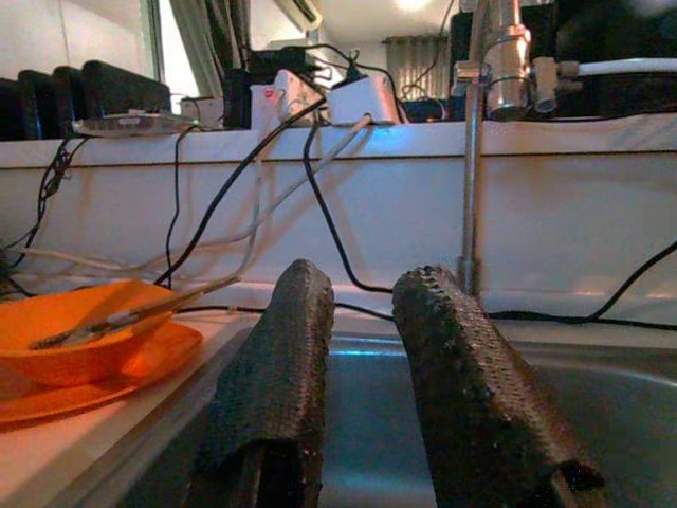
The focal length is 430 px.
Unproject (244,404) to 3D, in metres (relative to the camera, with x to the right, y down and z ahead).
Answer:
(-0.013, 0.022, 0.061)

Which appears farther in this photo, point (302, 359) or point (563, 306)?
point (563, 306)

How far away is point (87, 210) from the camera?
60.9cm

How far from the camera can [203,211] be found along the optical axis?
22.13 inches

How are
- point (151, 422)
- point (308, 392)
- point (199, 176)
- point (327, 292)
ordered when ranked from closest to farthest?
point (308, 392)
point (327, 292)
point (151, 422)
point (199, 176)

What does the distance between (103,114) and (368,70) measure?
1.287ft

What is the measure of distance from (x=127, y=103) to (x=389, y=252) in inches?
18.31

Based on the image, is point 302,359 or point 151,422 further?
point 151,422

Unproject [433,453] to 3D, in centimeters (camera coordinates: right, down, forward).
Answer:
(1.8, 3.6, 7.5)

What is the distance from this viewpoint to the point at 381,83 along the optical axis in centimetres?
46.3

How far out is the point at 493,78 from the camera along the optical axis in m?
0.25

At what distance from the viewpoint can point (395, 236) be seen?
516 mm

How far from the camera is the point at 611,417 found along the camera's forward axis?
405 mm

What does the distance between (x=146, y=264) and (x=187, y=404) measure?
287 mm

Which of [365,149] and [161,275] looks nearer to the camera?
[365,149]

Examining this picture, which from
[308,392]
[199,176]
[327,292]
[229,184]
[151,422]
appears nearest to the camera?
[308,392]

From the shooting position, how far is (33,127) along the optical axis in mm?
643

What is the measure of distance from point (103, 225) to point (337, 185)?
346 mm

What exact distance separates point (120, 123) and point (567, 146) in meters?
0.51

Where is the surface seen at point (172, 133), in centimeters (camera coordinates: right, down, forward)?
(-20.1, -14.5, 53.5)

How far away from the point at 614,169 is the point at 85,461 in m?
0.56

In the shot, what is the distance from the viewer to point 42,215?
626 millimetres

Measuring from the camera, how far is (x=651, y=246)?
464 millimetres
